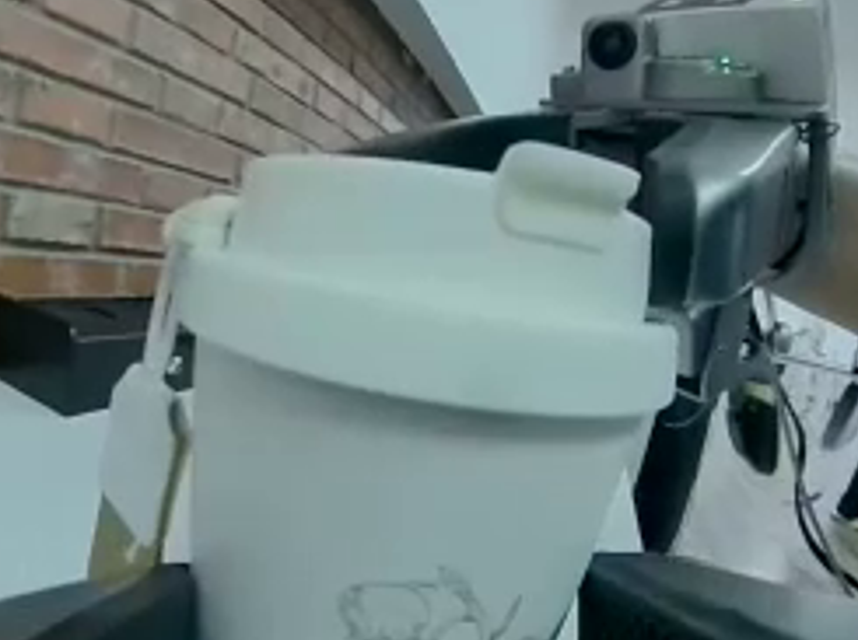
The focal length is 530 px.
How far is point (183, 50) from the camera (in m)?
0.60
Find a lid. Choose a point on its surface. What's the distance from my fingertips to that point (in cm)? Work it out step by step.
Where the fingertips would meet: at (417, 555), depth ≈ 11.0 cm
Lid: at (443, 288), depth ≈ 5.4 cm
Forward = object depth - fingertip depth = 5.4 - 11.0 = -5.6 cm
Right of the fingertips ≈ -0.2 cm
Down from the fingertips ≈ -5.6 cm
Total distance = √(forward² + right² + down²) = √((-5.6)² + (-0.2)² + (-5.6)²) = 7.9 cm
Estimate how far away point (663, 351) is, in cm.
6.0
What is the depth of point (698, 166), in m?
0.09
